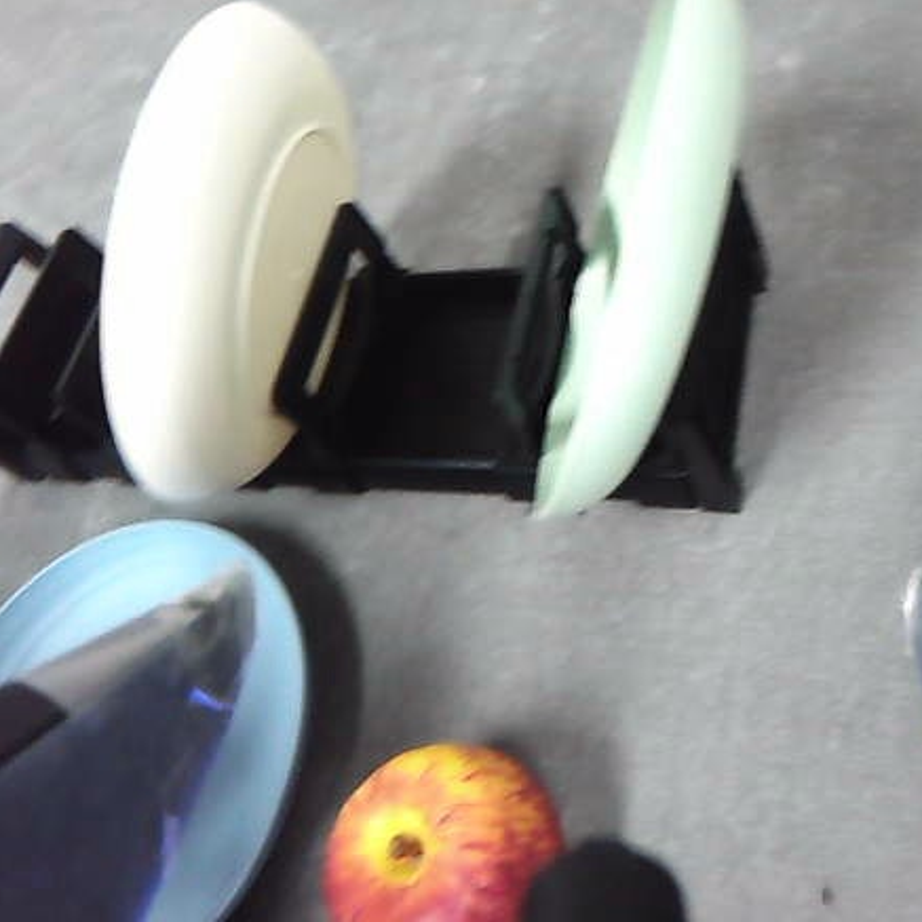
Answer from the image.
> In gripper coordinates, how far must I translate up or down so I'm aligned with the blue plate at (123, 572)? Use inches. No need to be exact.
6 in down
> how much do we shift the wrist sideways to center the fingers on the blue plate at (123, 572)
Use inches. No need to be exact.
8 in to the left
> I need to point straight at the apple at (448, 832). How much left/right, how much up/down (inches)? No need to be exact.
2 in to the left, 6 in down
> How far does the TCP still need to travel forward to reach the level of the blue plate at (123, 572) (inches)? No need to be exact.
About 11 in
